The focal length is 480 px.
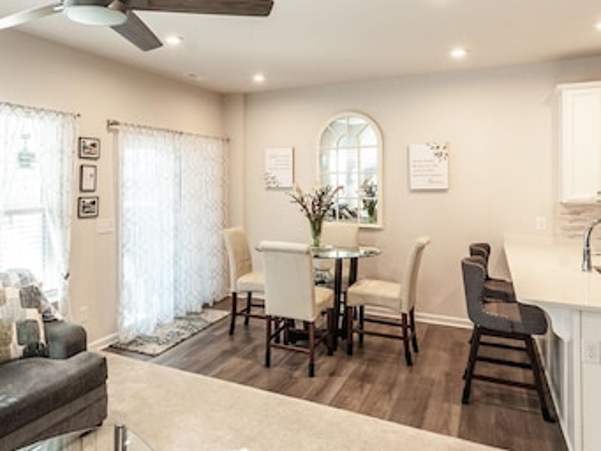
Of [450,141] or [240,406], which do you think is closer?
[240,406]

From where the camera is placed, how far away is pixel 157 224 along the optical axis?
16.3ft

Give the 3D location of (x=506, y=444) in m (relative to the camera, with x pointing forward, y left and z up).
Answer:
(3.21, -1.15, -1.26)

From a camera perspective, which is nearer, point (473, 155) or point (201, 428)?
point (201, 428)

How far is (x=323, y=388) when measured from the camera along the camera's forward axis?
3.79m

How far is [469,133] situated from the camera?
5427 mm

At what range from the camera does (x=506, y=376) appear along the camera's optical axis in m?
4.31

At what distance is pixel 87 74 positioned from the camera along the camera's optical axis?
13.1 ft

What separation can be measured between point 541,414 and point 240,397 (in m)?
1.96

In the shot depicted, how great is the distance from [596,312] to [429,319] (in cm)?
277

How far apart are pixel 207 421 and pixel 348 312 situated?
1773 mm

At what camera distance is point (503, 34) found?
4.08 metres

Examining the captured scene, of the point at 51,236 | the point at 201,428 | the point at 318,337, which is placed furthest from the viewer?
the point at 318,337

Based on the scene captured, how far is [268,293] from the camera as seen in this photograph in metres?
4.05

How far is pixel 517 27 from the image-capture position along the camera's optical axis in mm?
3910

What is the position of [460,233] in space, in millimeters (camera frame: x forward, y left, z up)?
(5521, -1633, -56)

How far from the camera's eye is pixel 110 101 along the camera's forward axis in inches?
169

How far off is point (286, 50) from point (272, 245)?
1810 millimetres

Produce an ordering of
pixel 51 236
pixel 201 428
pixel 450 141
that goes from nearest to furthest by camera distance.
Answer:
1. pixel 201 428
2. pixel 51 236
3. pixel 450 141

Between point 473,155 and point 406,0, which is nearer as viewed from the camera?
point 406,0

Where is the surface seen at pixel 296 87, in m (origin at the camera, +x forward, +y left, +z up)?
(6.04, 0.07, 1.76)

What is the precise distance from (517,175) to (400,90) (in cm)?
147

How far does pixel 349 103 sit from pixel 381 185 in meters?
1.06
